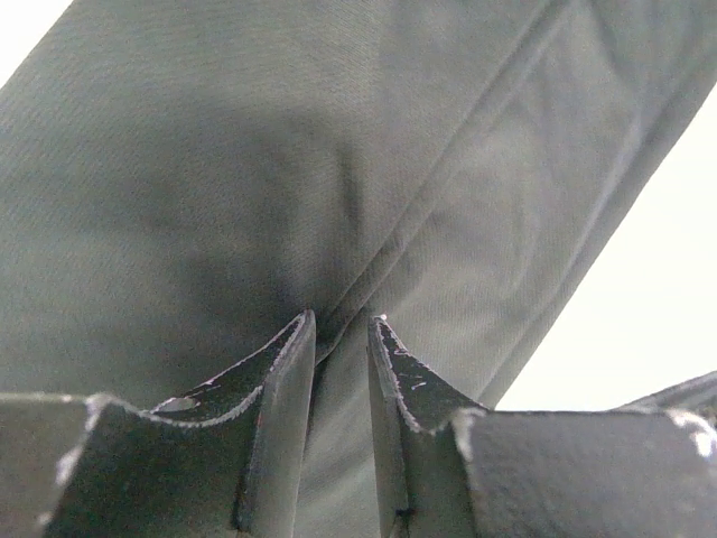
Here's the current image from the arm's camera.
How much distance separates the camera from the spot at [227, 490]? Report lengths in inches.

2.4in

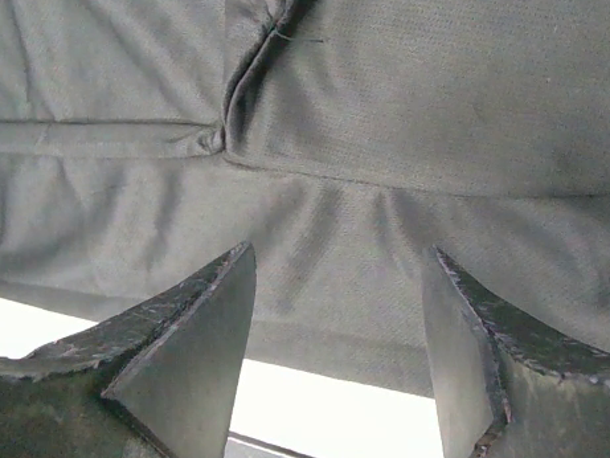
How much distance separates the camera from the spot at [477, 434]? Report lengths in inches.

3.1in

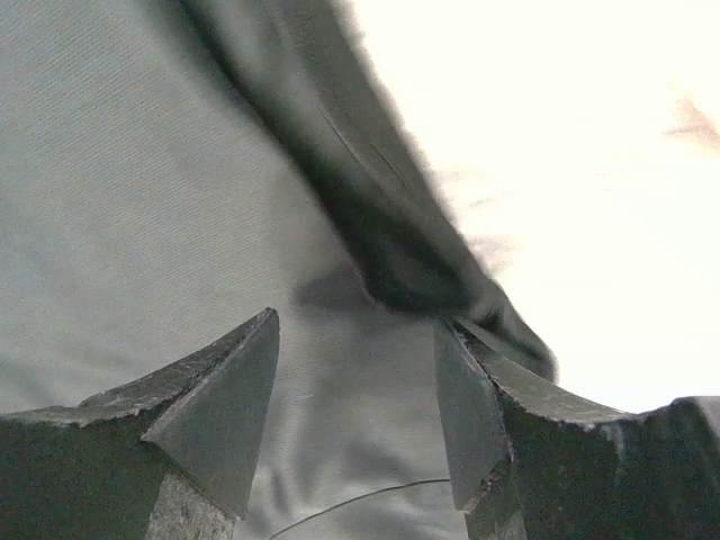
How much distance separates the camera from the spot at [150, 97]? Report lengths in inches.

5.4in

